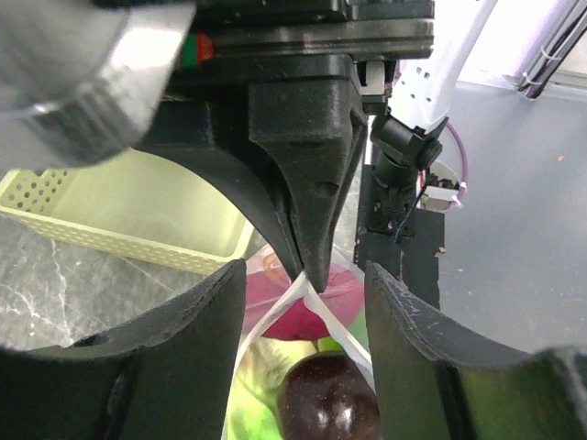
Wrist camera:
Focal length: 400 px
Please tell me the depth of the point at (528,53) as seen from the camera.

68.6 cm

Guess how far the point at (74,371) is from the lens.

4.8 cm

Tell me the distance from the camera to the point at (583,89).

72.9 cm

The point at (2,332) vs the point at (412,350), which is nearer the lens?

the point at (412,350)

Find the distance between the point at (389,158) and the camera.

52.6 cm

